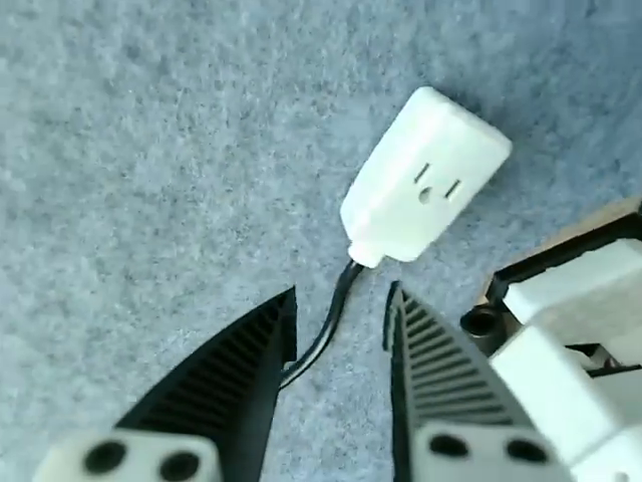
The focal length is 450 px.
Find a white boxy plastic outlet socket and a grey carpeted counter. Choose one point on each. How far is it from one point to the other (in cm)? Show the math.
White boxy plastic outlet socket: at (421, 181), depth ≈ 13.1 cm
Grey carpeted counter: at (151, 151), depth ≈ 13.3 cm
Gap across the image ≈ 7.9 cm
Depth gap = 13.3 - 13.1 = 0.2 cm
Straight-line distance = sqrt(gap across the image^2 + depth gap^2) = sqrt(7.9^2 + 0.2^2) = 7.9 cm
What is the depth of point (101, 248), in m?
0.146
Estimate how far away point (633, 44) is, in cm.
13.9
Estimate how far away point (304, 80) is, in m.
0.129
